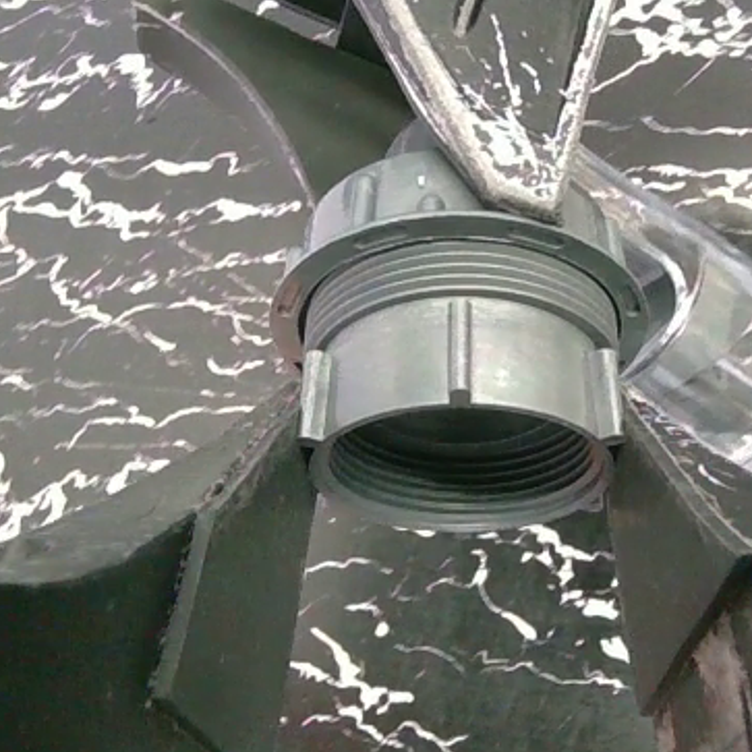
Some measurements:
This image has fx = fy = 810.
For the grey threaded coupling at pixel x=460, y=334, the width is 6.1 centimeters.
